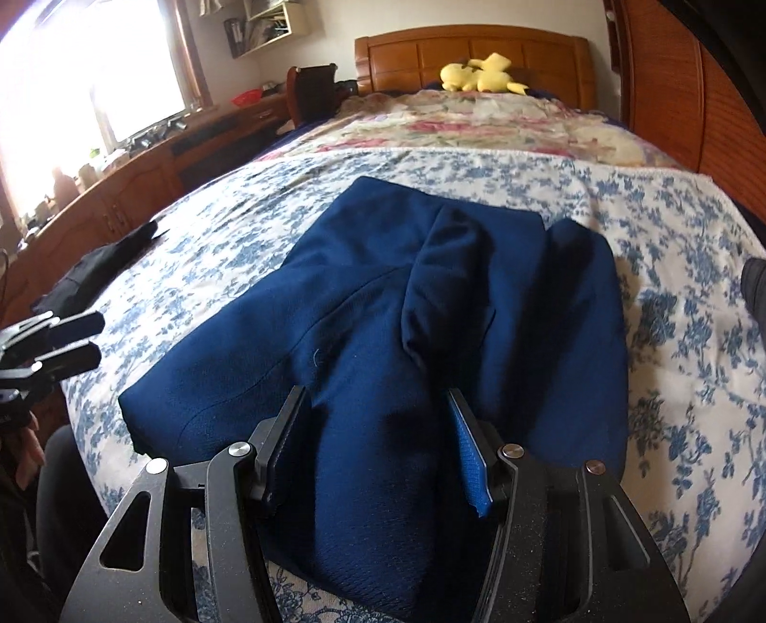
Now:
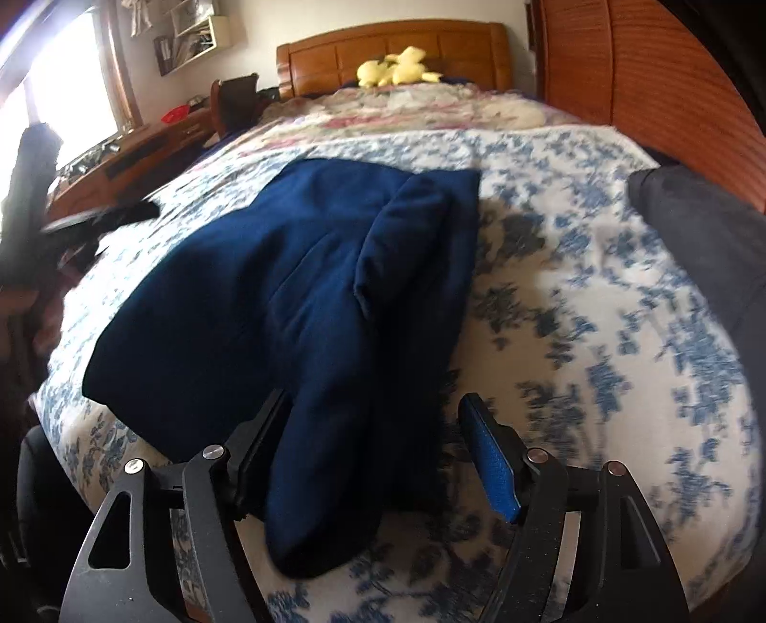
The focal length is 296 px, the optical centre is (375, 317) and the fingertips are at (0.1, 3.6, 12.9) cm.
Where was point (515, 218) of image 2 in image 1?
[651, 295]
